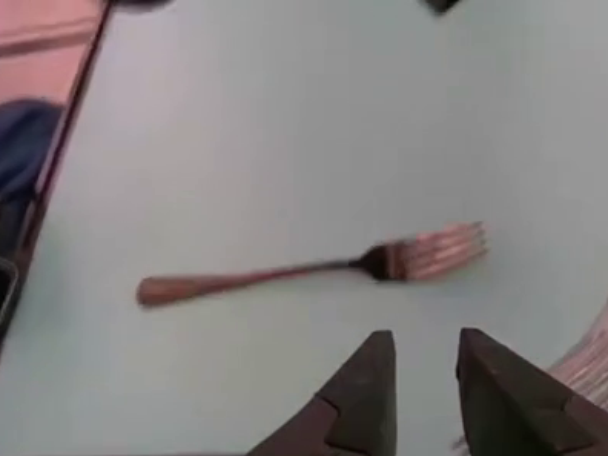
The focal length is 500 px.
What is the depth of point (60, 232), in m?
0.335
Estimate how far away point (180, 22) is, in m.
0.397
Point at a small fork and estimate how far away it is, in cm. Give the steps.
Position in the image: (419, 258)
Edges: (139, 303), (486, 243)
Size in pixels = sqrt((486 - 139)^2 + (303 - 243)^2) = 352 px
Physical size: about 20.6 cm
Distance = focal length * physical size / size in pixels = 500 * 20.6 / 352 = 29.3 cm
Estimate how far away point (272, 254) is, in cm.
29.4
